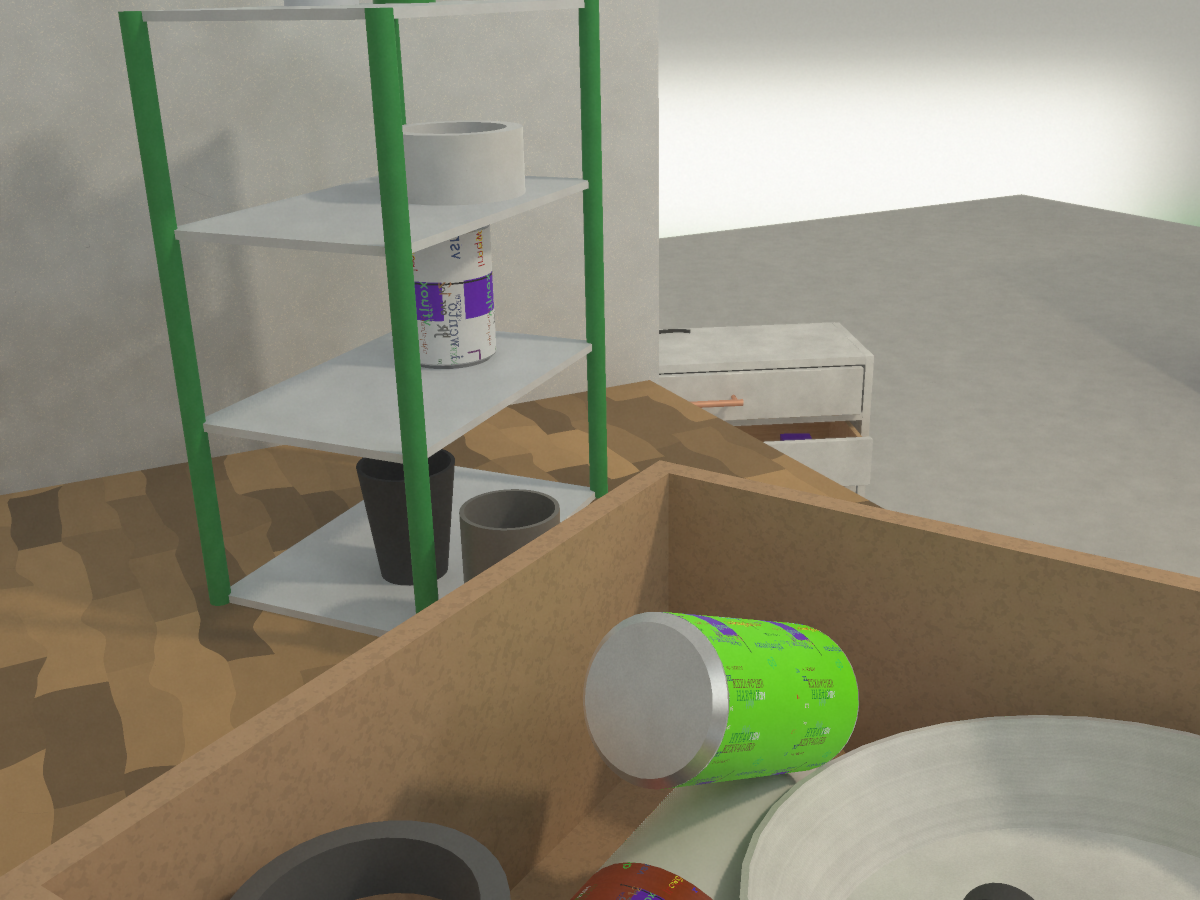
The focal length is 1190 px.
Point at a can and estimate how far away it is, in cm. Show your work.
Location: (716, 699)
Edge pixels: (721, 617), (721, 781)
Apparent size = 781 - 617 = 164 px
Actual size: about 6.2 cm
Distance from the camera = focal length * actual size / apparent size = 1190 * 6.2 / 164 = 45.0 cm
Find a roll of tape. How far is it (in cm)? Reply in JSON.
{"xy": [463, 162], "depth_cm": 83.2}
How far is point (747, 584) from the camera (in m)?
0.638
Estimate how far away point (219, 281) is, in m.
1.097
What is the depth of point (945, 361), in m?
3.629
